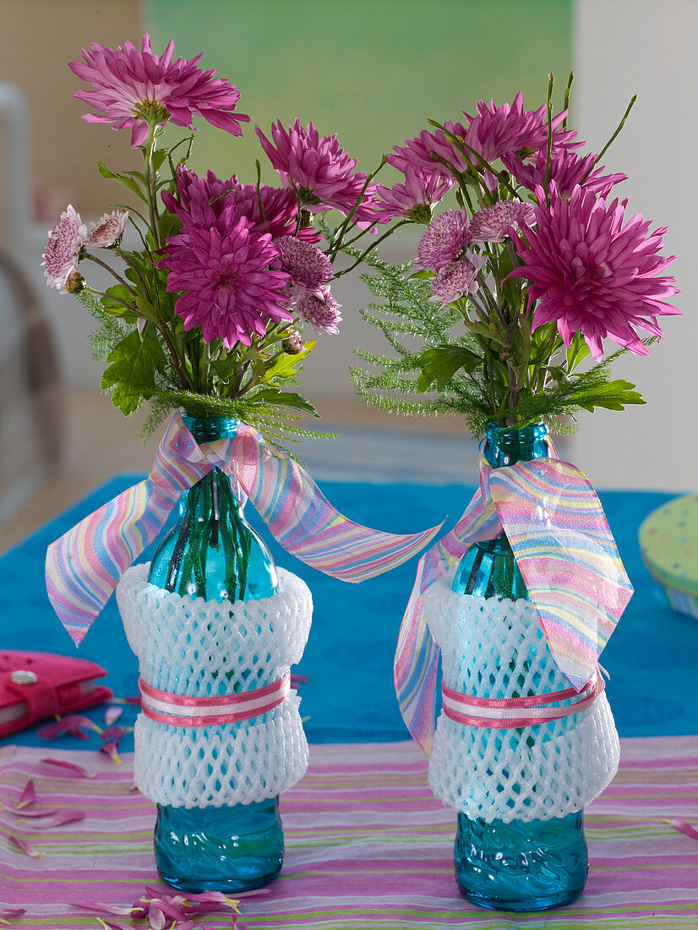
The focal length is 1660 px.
How far does the white mesh sleeve seen at x=510, y=753 extend at its longest? Tell me briefly.

That's around 0.116m.

0.046m wide hole, the white mesh sleeve seen at x=510, y=753 pass or not

No

Could you tell me how long the turquoise glass bottle seen at x=512, y=845 is in the real world? Tell me briefly.

Looks like 0.214m.

How wide do my fingers need to spread to hold the turquoise glass bottle seen at x=512, y=845? Tell me briefly.

About 0.053m, judging by the image.

Edge to edge, how wide is the ribbon tail seen at x=564, y=559? Tell me briefly.

About 0.043m across.

How long is the pastel striped ribbon bow seen at x=163, y=490 at its longest point? Tell me briefly.

About 0.180m, I think.

Find the depth of the white mesh sleeve seen at x=510, y=753. Tell me briefly.

I'd estimate 0.723m.

